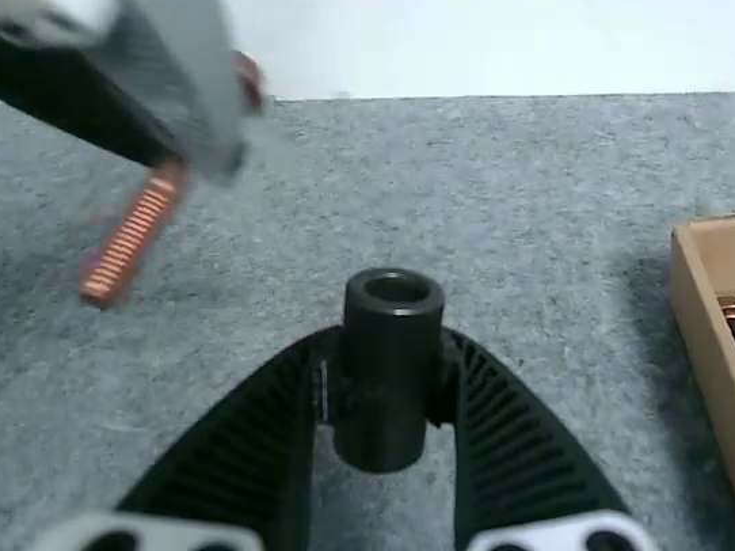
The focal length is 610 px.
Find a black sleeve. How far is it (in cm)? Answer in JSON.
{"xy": [393, 363], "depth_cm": 11.2}
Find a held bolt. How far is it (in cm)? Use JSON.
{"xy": [126, 240], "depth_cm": 12.9}
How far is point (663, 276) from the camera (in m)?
0.279
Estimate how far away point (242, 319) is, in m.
0.289
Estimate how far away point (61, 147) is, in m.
0.461
